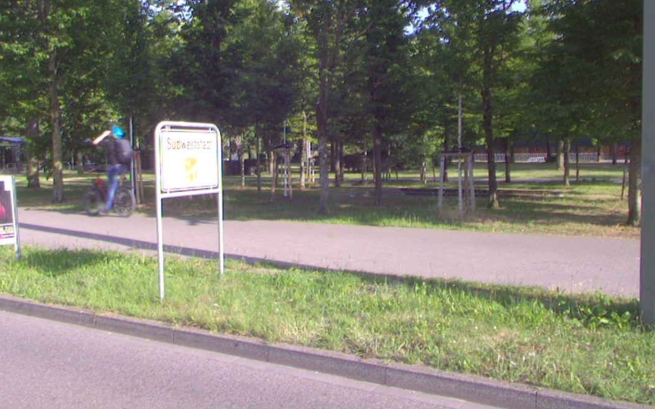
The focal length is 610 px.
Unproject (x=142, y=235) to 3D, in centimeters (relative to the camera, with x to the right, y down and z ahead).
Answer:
(-321, 51, 1039)

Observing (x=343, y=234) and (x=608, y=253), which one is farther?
(x=343, y=234)

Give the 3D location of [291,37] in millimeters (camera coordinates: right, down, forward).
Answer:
(-713, -3163, 11773)

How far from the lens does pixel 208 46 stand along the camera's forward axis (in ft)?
46.7

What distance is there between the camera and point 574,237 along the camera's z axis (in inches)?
382

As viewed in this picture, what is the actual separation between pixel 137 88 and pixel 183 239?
7638mm

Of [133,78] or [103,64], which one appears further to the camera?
[103,64]

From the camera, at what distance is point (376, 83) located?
16.0 metres

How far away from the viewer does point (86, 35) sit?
1684 cm

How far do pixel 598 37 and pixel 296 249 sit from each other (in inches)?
229

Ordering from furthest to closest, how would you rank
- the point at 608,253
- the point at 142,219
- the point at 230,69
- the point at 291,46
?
the point at 230,69 > the point at 142,219 > the point at 291,46 > the point at 608,253

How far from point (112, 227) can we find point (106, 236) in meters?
1.17

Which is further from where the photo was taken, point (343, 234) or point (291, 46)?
point (291, 46)

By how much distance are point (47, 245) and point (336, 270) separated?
5016 millimetres

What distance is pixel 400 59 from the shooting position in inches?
539

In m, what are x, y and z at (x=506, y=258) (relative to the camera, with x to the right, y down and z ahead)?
(2.23, 0.65, 7.82)

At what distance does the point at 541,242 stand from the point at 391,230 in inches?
94.1

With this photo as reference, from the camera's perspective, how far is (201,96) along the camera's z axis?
1396cm

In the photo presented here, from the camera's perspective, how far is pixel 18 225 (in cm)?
814

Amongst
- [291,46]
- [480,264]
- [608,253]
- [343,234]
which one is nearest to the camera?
[480,264]

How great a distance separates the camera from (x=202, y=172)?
6.53m

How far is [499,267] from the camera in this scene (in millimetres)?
7336

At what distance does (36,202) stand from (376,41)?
10.9 metres
